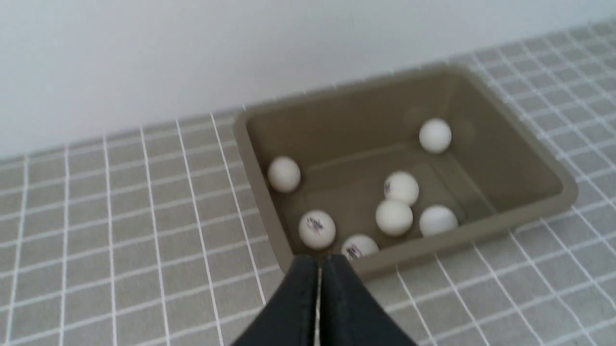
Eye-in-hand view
farther target (point (502, 301), point (379, 159)) - Point (379, 159).
nearer of point (136, 111) and point (330, 219) - Point (330, 219).
point (246, 129) range from camera - 47.5 centimeters.
point (70, 173) depth (from camera) - 55.0 centimeters.
point (210, 55) distance to camera - 56.7 centimeters.
point (502, 301) to point (136, 111) dist - 50.5 centimeters.
measured distance point (330, 219) to point (210, 55) - 27.2 centimeters.
